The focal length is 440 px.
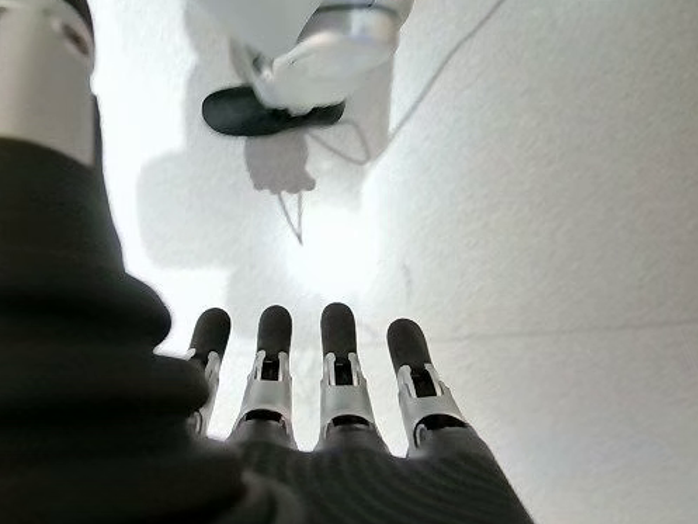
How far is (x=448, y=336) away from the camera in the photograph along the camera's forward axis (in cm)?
60.5

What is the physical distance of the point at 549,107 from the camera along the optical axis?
580mm

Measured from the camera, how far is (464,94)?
0.567 meters

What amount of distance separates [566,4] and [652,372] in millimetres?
471

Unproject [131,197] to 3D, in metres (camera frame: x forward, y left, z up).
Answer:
(0.527, 0.276, 0.082)

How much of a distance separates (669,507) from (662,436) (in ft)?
0.327

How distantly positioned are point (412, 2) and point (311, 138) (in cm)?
20.3

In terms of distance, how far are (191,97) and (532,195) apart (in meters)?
0.446

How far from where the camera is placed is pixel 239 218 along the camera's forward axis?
0.548 m

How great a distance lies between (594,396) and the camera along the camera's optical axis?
2.099 ft

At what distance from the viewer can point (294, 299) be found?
0.570 meters

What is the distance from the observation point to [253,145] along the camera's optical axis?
54.0cm

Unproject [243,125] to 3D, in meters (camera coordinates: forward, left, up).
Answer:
(0.524, 0.130, 0.169)

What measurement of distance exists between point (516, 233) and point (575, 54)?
0.743 ft

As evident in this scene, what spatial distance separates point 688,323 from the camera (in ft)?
2.098

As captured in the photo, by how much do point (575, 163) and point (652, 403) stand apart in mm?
325

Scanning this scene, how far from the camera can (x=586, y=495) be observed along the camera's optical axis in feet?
2.161

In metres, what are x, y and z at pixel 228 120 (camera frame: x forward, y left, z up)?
(0.519, 0.149, 0.175)
